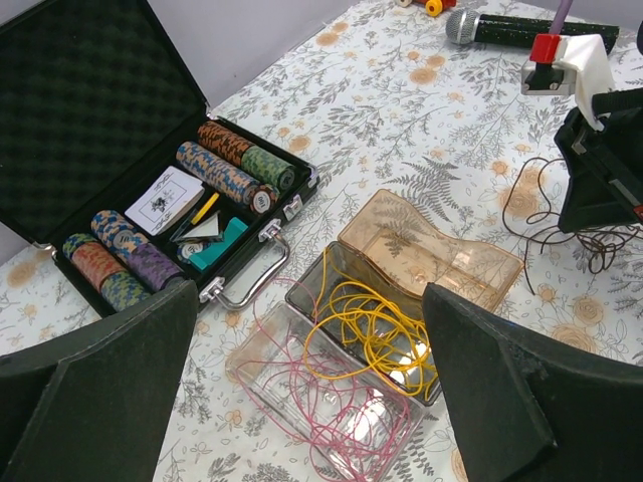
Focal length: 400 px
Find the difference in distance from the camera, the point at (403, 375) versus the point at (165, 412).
That's about 25.4 centimeters.
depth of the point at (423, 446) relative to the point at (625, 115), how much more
Close to 6.3 centimeters.
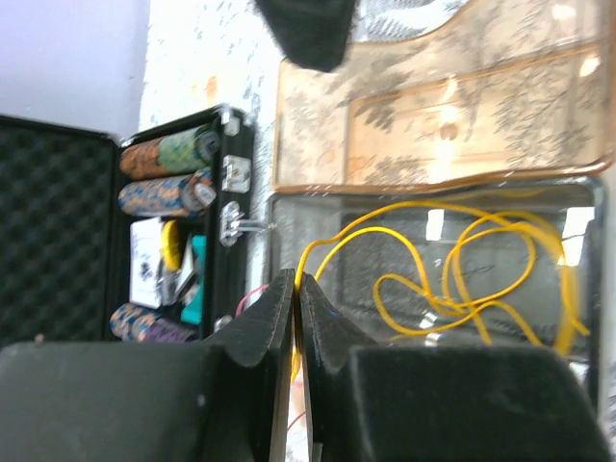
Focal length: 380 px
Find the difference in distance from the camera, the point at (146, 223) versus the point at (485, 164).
That's about 22.0 centimeters.
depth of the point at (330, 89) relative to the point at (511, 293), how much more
Close to 9.0 centimeters.
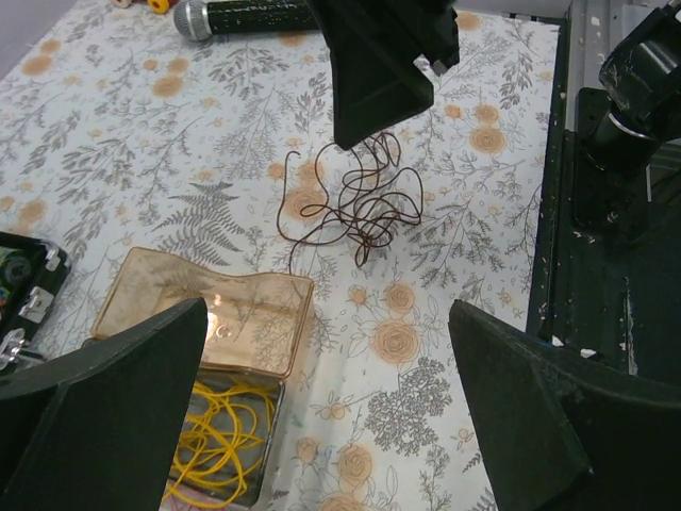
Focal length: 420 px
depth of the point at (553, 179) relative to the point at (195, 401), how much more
Close to 9.1 centimeters.
